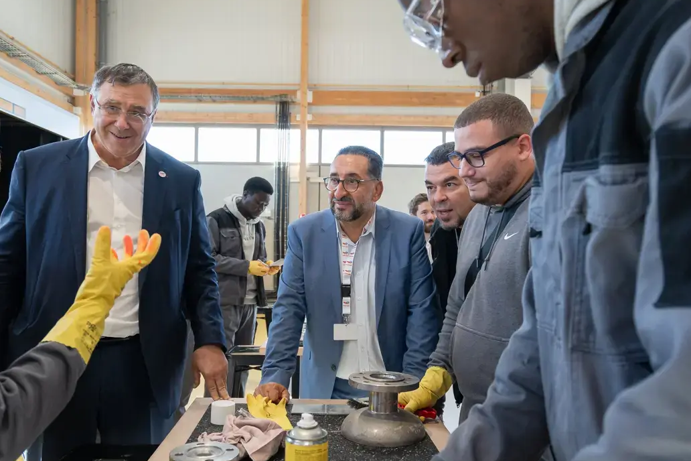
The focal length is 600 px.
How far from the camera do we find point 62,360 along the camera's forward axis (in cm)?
134

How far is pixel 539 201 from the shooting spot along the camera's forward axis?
36.7 inches

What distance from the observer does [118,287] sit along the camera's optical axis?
5.36ft

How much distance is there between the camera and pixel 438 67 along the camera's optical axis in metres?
8.89

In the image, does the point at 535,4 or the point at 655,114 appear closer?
the point at 655,114

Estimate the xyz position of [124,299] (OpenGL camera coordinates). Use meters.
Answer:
(-0.85, -0.26, -2.30)

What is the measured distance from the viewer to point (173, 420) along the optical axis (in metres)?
2.46

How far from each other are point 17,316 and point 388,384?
1.57 meters

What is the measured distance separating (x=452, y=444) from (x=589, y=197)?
1.66 ft

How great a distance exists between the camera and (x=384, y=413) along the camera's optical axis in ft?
5.25

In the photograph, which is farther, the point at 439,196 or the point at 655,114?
the point at 439,196

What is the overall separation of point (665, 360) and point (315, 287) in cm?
220

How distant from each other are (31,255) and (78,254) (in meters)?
0.18

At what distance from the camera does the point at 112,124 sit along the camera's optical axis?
2.33 metres

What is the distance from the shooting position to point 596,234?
0.64 m

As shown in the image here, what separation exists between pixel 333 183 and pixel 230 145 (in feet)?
23.6

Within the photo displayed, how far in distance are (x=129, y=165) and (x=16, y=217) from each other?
0.47 meters

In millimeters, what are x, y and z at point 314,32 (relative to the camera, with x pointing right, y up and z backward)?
(-460, 2906, -8982)

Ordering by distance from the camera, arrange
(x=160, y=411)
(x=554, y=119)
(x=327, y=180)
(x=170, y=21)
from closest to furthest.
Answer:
1. (x=554, y=119)
2. (x=160, y=411)
3. (x=327, y=180)
4. (x=170, y=21)

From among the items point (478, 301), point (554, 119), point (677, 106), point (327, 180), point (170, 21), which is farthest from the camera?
point (170, 21)

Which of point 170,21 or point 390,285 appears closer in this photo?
point 390,285

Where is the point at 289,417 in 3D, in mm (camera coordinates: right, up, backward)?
(-172, -575, -1831)

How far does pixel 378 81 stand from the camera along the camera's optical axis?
904cm
